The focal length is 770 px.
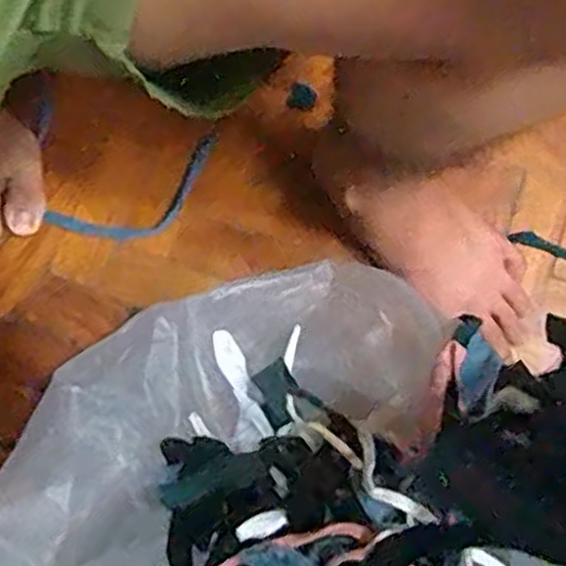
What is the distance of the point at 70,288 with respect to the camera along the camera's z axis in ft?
2.213

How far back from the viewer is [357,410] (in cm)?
51.1

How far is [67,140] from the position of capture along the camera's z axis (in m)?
0.700

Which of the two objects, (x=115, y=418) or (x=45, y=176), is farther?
(x=45, y=176)

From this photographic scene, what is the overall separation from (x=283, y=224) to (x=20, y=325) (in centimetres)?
23.4

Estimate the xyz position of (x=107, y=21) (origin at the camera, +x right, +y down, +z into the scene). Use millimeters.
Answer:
(-80, -120, 351)

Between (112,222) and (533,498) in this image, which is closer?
(533,498)

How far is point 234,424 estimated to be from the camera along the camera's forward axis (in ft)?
1.707

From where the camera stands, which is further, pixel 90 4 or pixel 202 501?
pixel 202 501

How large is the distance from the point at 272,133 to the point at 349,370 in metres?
0.251

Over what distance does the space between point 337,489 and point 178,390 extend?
117mm

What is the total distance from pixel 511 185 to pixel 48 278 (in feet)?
1.343

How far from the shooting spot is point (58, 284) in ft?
2.217

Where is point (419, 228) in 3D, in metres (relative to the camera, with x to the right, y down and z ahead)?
(0.109, -0.043, 0.606)

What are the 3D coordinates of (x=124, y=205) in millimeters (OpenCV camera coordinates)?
(-138, -69, 690)

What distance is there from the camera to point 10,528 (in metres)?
0.443

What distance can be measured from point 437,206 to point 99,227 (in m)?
0.293

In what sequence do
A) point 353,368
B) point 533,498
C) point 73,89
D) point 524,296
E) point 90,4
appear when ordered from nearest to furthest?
point 90,4
point 533,498
point 353,368
point 524,296
point 73,89

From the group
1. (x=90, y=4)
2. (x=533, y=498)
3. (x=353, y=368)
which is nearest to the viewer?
(x=90, y=4)

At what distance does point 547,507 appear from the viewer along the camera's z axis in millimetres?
433

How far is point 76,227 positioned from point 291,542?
371mm

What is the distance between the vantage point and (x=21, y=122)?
2.173 feet

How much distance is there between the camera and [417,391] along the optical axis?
0.498 m
